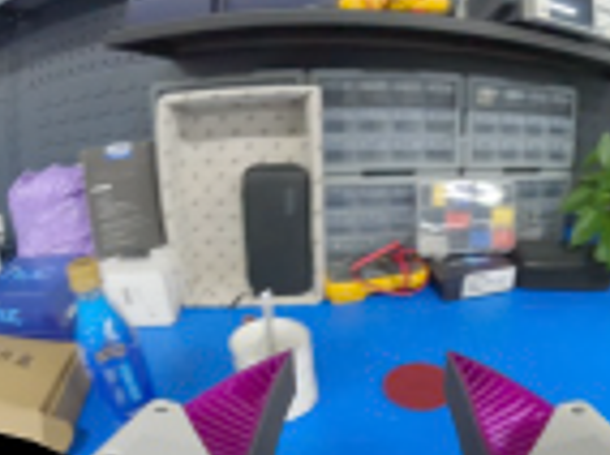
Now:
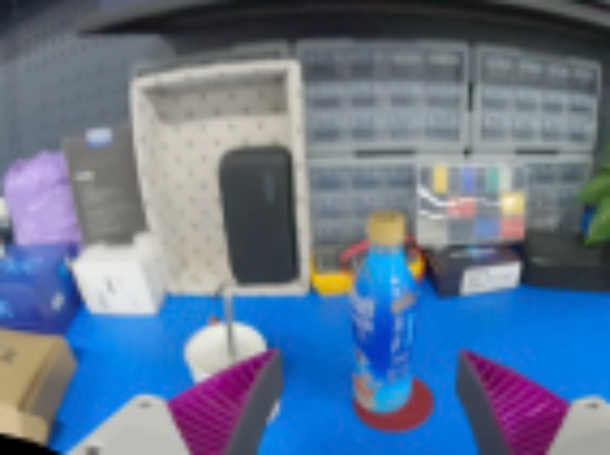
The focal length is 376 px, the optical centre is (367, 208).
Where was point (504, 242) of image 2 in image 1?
[496, 251]
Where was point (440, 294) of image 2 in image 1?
[443, 298]
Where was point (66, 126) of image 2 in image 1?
[72, 143]
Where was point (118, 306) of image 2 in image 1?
[134, 317]
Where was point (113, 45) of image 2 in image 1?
[123, 65]
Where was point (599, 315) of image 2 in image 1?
[587, 309]
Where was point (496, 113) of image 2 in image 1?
[485, 136]
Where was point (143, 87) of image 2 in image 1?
[170, 103]
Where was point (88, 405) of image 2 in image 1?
[112, 410]
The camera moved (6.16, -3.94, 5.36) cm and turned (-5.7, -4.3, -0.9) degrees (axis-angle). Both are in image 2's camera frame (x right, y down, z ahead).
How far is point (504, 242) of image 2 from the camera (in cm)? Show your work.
Match in image 1: (496, 251)
Lens distortion: too large to triangulate
Estimated depth ≈ 61.4 cm
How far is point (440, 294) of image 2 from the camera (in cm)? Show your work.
Match in image 1: (443, 298)
Lens distortion: small
Corrected for the turn = (443, 298) rotated by (5.7, 4.3, 0.9) degrees = (470, 262)
Shift in y = 262 - 294 = -32 px
Pixels from centre = 262 - 208 = 54 px
Depth = (focal length × move down - pixels from centre × move ahead) / shift = (376 × (-3.94) - 54 × 5.36) / (-32) = (-1481.44 - 289.44) / (-32) = -1770.88 / (-32) = 55.3 cm
